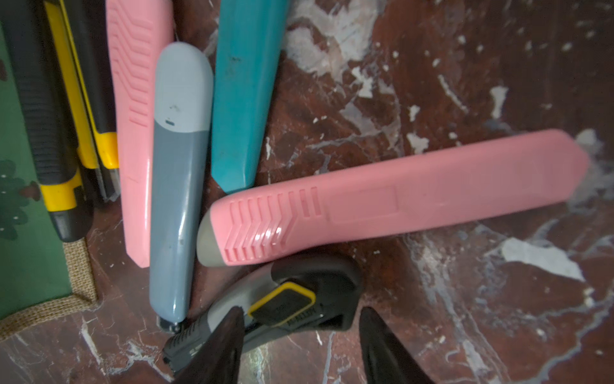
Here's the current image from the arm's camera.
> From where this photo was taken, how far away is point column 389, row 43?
In camera coordinates, point column 389, row 43 has a depth of 8.3 centimeters.
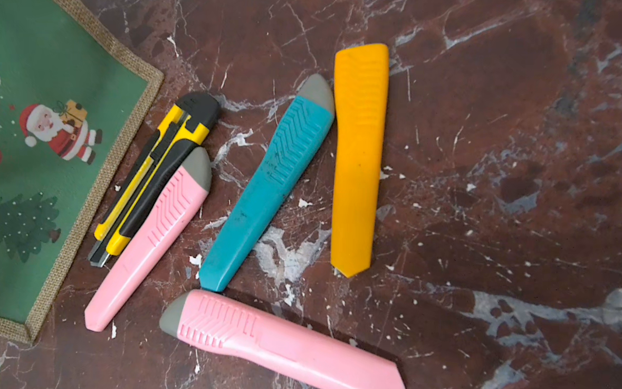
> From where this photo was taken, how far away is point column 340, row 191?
In camera coordinates, point column 340, row 191 has a depth of 22.9 centimeters.
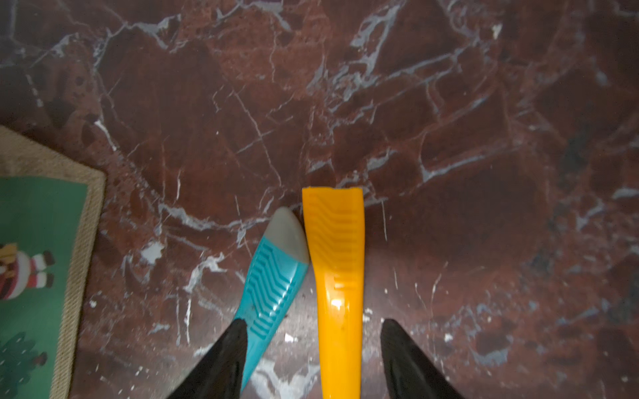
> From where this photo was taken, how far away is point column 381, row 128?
In camera coordinates, point column 381, row 128 has a depth of 13.1 centimeters.
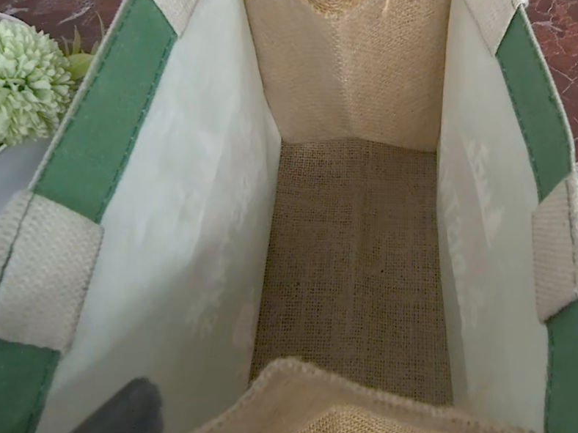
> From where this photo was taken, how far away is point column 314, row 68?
In camera coordinates, point column 314, row 68 has a depth of 28.6 centimeters.
